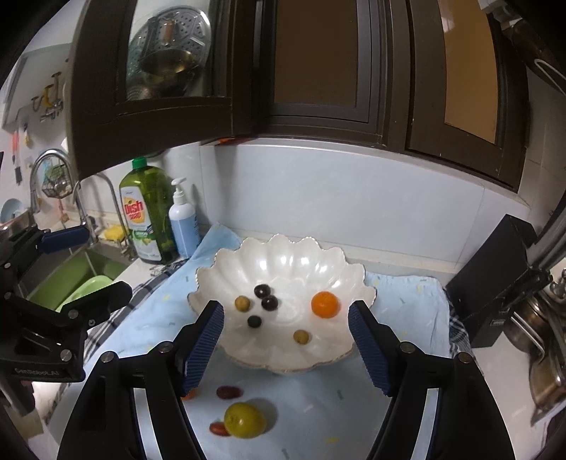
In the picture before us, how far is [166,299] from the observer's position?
0.356 meters

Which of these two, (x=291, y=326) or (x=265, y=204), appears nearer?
(x=291, y=326)

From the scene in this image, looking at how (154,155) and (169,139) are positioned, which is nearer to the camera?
(169,139)

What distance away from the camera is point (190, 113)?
0.254 metres

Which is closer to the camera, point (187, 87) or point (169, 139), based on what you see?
point (169, 139)

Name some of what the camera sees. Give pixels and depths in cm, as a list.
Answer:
- pale blue cloth [318,407]: 21.6 cm
- yellow-green round fruit [245,419]: 17.0 cm
- white scalloped ceramic bowl [283,272]: 42.3 cm

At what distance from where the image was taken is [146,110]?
0.190 meters

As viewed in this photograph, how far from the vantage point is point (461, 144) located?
0.312 m

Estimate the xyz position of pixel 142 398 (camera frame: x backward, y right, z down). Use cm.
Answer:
(-19.3, -19.9, 21.4)

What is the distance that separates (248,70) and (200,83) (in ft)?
0.311

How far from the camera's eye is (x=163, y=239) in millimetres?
426

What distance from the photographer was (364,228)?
40.7 cm

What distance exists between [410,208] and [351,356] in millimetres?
281

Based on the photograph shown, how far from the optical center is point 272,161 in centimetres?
37.9

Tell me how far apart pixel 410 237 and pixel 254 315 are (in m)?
0.331

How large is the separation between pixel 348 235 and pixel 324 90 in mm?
343

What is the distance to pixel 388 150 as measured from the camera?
1.229 ft

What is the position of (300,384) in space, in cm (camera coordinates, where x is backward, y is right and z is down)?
(-24.5, 1.9, 18.7)
